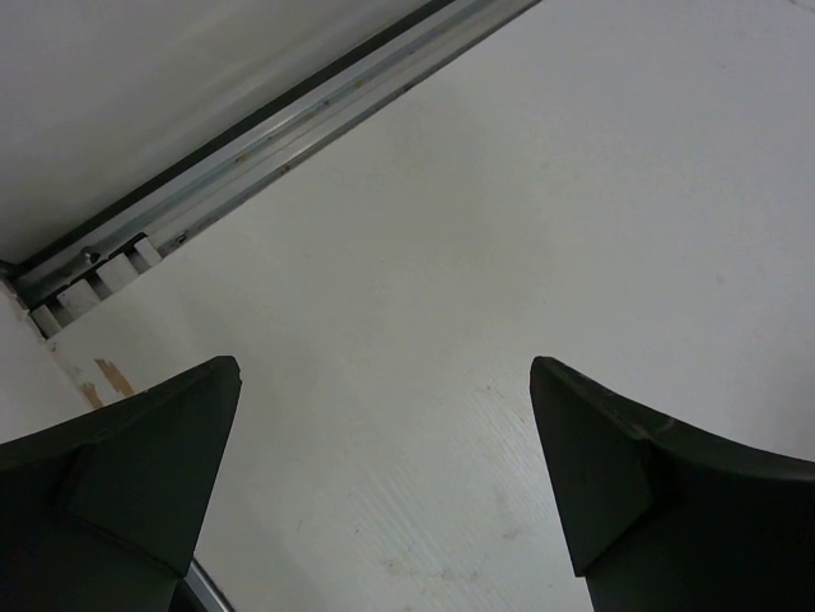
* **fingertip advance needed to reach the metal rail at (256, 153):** 22 cm
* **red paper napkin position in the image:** no red paper napkin visible
